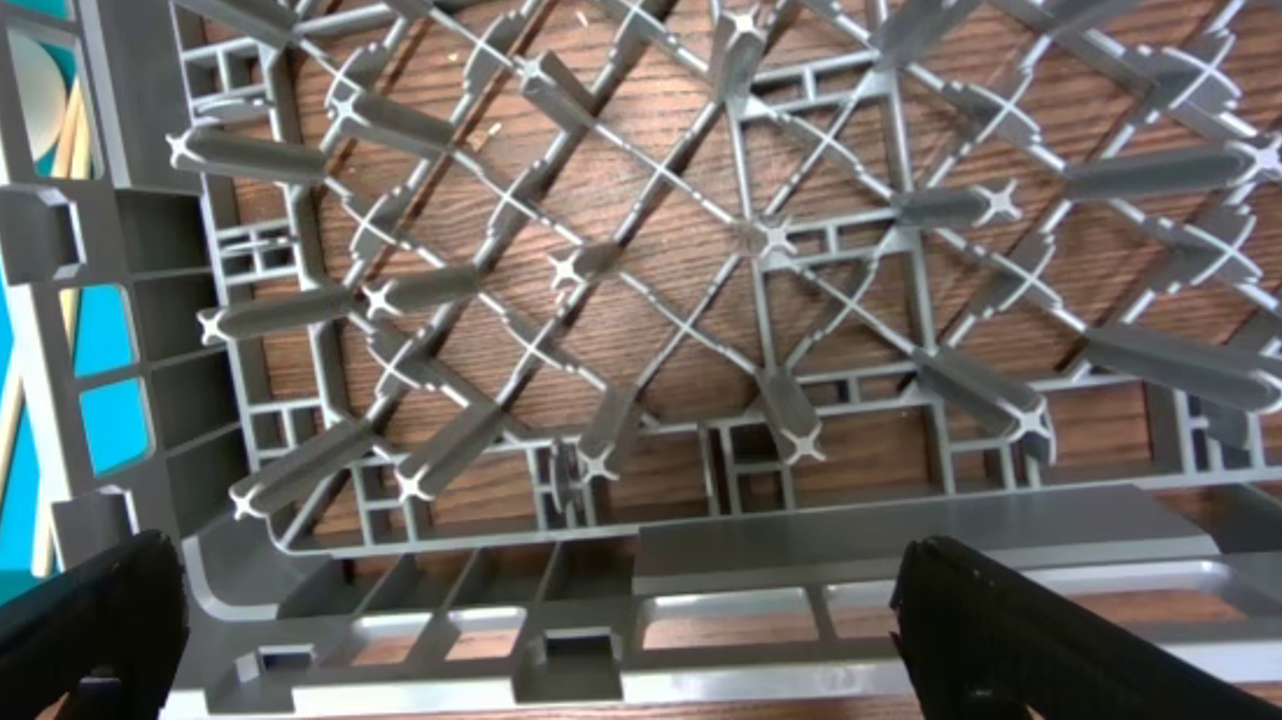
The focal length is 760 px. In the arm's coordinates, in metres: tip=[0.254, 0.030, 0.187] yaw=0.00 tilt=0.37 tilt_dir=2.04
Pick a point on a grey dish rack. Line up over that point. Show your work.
Grey dish rack: at (327, 637)
Where the gripper would land: (633, 340)
Offset right in the image ≈ -0.093 m
Offset up in the image ≈ -0.090 m
Image right, in the arm's axes = (cos(yaw), sin(yaw)) = (cos(0.00), sin(0.00)) = (1.000, 0.000)
Image up, in the arm's axes = (-sin(yaw), cos(yaw)) = (0.000, 1.000)
Move = offset right · image right + offset up · image up = -0.093 · (1.000, 0.000) + (-0.090) · (0.000, 1.000) = (-0.093, -0.090) m
Target = tip + move = (0.254, 0.030) + (-0.093, -0.090) = (0.161, -0.060) m
Distance to move = √((-0.093)² + (-0.090)²) = 0.129 m
Lined up to begin with (within 0.02 m)? 0.129 ≥ 0.02, so no
